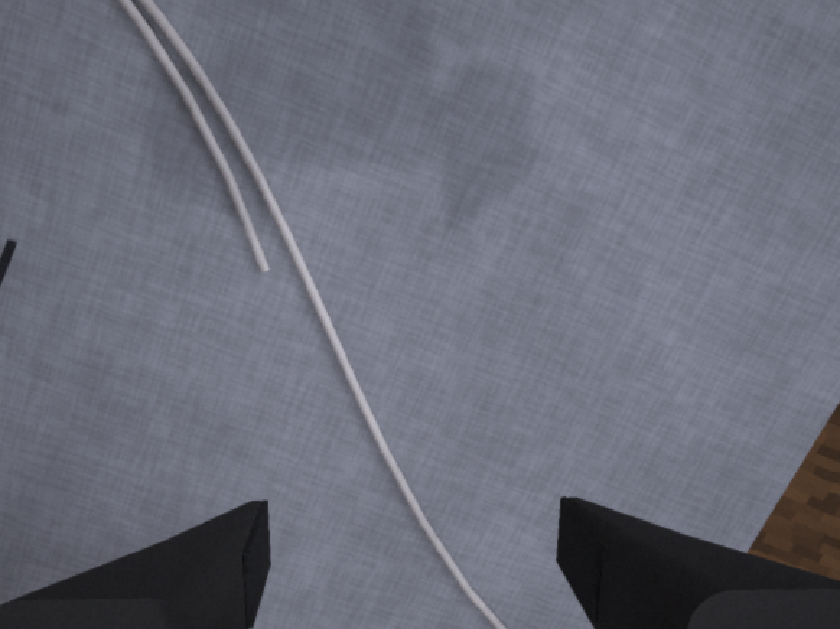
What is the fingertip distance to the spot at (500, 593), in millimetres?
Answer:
178 mm.
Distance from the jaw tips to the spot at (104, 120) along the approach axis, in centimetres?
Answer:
12.0 cm.
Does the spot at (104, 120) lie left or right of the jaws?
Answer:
Left.
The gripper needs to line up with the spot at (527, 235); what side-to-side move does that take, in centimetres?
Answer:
Right 5.7 cm.
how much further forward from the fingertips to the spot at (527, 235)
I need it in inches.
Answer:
4.8 in.
